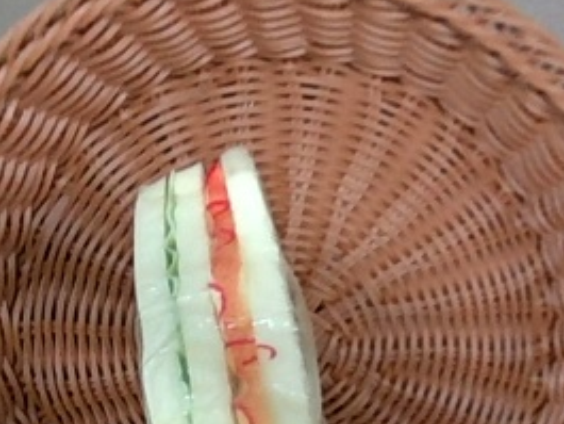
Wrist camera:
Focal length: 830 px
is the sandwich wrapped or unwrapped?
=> wrapped in clear plastic
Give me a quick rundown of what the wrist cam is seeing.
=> A sandwich in clear plastic wrap is sitting in a round brown wicker basket. It has white bread with a green layer on the left and a red-orange filling on the right, and its lower end is cut off by the bottom of the frame.
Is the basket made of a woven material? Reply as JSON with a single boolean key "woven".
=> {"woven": true}
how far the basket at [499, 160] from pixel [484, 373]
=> 0.087 m
